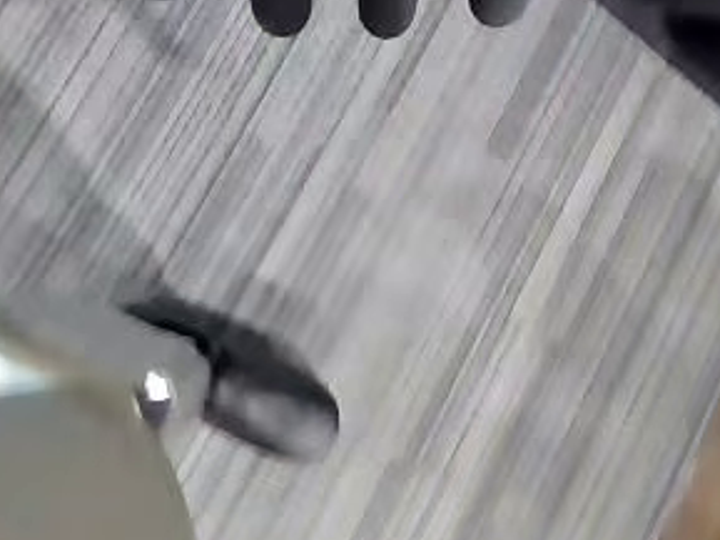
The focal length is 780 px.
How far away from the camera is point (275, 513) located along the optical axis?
652 millimetres

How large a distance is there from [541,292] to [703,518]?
31.1 cm

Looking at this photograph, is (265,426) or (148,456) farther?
(265,426)

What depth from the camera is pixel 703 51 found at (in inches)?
3.44

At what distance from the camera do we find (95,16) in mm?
555

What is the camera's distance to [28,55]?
0.547m

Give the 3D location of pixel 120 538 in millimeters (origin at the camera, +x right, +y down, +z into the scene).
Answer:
(-71, 80, 243)

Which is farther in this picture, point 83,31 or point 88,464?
point 83,31

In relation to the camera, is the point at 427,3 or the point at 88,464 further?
the point at 427,3

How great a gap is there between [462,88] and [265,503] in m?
0.380

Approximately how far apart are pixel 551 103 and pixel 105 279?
402mm

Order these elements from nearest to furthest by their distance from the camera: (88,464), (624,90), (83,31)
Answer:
(88,464)
(83,31)
(624,90)

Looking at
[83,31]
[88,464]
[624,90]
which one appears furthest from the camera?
[624,90]

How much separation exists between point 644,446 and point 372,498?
0.277 m

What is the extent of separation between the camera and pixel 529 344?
705 millimetres

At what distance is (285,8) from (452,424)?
0.562m

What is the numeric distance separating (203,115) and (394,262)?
19.8 centimetres

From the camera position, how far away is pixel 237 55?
59.0 centimetres

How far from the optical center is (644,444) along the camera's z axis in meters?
0.760

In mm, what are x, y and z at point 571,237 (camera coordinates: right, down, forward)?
(193, -30, 703)

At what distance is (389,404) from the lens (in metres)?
0.671

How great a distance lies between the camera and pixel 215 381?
0.554m

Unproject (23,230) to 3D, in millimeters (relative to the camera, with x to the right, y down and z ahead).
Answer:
(-240, -29, 564)
